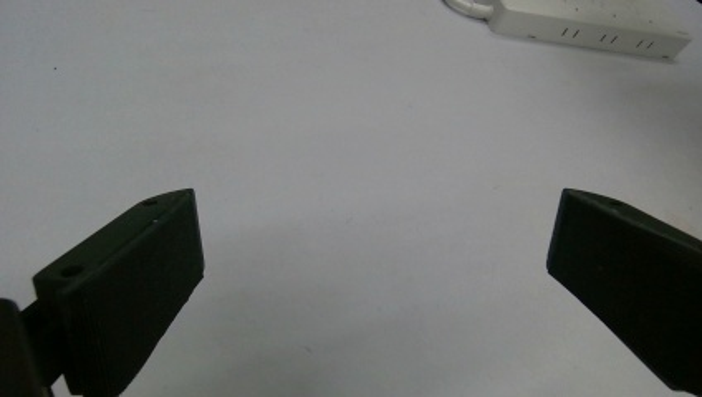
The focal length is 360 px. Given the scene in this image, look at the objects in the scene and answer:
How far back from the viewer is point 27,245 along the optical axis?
0.476 ft

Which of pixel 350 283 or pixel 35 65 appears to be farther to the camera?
pixel 35 65

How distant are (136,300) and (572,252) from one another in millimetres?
97

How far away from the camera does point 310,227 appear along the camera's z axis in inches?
6.92

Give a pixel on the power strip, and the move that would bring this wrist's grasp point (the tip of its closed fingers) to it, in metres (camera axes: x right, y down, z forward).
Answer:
(591, 25), offset (0.217, -0.165, 0.224)

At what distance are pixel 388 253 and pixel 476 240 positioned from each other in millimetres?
51

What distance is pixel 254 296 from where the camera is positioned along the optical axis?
15.1cm

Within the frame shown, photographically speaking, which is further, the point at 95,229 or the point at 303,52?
the point at 303,52

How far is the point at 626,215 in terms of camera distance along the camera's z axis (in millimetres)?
76

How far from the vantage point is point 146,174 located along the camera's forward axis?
0.174 meters

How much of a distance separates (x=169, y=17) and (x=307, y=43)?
0.096 meters

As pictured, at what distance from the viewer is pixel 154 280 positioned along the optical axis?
2.81 inches

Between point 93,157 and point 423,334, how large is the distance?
17.7 cm

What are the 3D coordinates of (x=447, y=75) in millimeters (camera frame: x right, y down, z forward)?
(74, -95, 275)

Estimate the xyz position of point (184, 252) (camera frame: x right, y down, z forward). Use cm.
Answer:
(-3.8, 1.2, 8.3)

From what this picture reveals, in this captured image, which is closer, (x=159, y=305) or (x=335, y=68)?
(x=159, y=305)

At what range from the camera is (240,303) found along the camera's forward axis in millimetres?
149

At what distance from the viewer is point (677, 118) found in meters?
0.310
